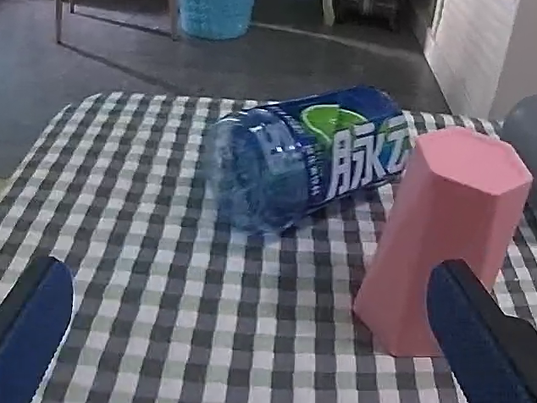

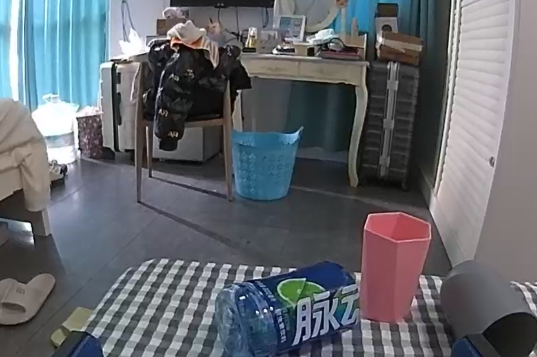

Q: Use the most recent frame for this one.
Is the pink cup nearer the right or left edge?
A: Right
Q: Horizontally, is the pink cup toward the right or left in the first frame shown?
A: Right
